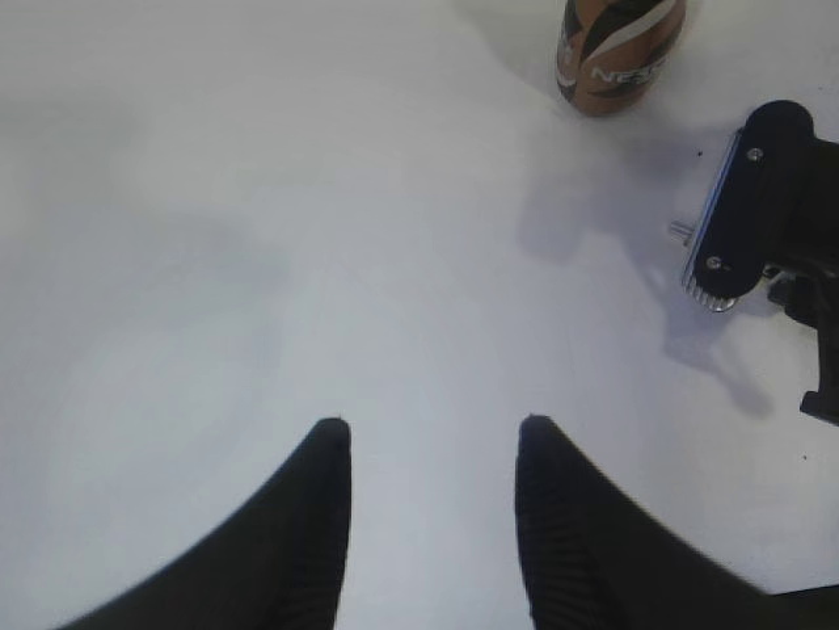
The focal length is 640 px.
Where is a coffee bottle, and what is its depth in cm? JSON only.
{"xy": [616, 42], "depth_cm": 30.0}
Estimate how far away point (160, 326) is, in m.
0.41
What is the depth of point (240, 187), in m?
0.41
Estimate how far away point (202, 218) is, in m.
0.41
